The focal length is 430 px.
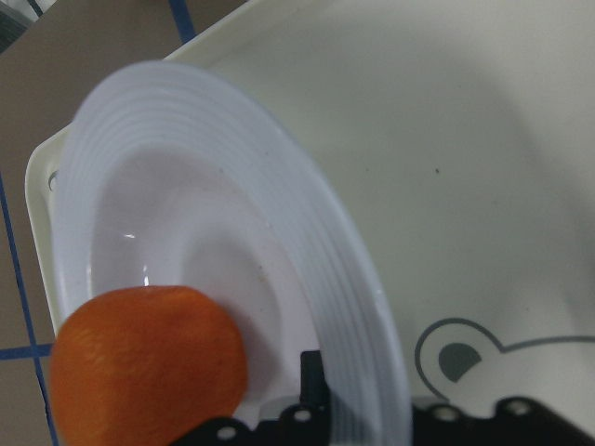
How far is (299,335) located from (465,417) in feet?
0.234

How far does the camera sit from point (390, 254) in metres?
0.180

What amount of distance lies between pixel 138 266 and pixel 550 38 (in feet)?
0.649

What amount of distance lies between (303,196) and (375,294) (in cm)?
3.3

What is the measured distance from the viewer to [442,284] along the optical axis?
0.170m

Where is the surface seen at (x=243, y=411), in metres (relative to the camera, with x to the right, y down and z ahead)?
(-0.024, 0.080, 0.184)

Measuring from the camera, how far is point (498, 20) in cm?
15.2

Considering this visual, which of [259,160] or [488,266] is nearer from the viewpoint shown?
[259,160]

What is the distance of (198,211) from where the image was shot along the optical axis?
0.186 m

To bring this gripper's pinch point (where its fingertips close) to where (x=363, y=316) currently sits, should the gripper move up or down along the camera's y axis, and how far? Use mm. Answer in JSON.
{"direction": "up", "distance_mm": 33}

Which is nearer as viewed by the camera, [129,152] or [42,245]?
[129,152]

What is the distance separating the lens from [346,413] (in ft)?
0.399

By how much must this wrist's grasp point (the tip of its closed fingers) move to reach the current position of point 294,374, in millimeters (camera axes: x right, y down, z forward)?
(-14, 3, 13)

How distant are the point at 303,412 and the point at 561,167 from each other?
0.115 metres

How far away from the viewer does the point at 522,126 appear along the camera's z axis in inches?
5.93

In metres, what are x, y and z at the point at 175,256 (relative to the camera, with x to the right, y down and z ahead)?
(-0.059, 0.016, 0.206)

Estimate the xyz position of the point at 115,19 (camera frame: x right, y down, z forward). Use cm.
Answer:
(-11.3, -12.5, 26.4)

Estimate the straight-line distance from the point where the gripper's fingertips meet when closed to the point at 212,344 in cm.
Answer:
4.8

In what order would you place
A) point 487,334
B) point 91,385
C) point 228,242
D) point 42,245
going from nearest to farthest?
point 91,385
point 487,334
point 228,242
point 42,245

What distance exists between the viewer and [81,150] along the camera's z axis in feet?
0.635

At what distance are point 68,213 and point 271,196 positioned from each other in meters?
0.137

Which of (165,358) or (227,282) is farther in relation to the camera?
(227,282)

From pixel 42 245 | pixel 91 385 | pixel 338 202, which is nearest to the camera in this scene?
pixel 338 202

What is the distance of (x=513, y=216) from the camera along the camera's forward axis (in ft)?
0.506

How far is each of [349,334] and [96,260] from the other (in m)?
0.150

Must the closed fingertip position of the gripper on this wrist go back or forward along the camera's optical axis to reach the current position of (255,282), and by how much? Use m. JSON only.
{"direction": "forward", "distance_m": 0.021}

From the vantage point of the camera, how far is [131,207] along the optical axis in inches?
7.84
